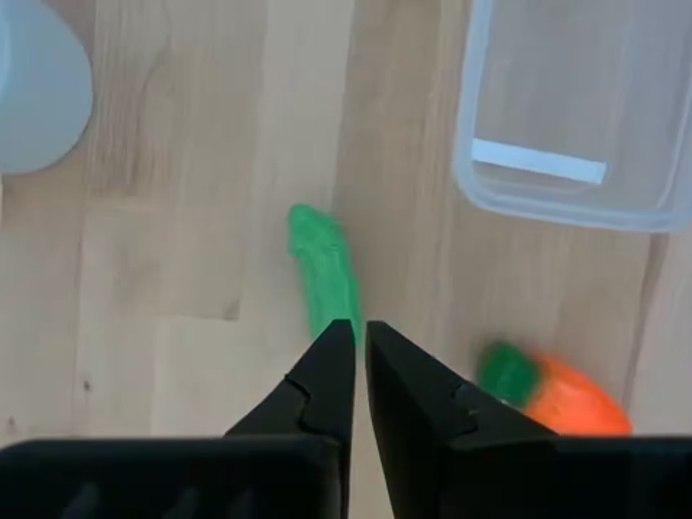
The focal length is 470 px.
At what distance from the camera does the spot at pixel column 36, row 189 appear? 10.1 inches
Depth reading at the spot at pixel column 502, row 180? 10.8 inches
If I'm looking through this camera, how far away is the green pod at column 325, row 277? 10.3 inches
What's the length of the vector from the green pod at column 325, row 277 to the spot at pixel column 260, row 180? 2.6 inches
Does the spot at pixel column 286, row 333 fall at a range of less than 5 inches from the camera? no
At what distance from the camera does the spot at pixel column 43, row 338 appear? 10.4 inches
